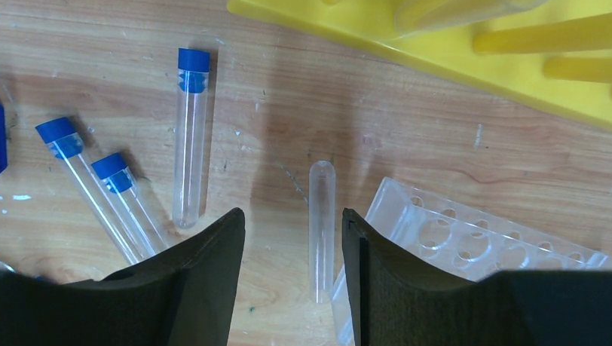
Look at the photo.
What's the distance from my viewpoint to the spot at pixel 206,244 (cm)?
9.7 cm
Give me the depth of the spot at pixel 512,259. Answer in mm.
170 mm
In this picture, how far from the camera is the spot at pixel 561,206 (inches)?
6.6 in
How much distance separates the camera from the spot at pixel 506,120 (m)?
0.152 m
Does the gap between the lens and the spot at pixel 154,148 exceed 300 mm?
No
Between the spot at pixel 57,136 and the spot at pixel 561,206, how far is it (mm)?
246 mm
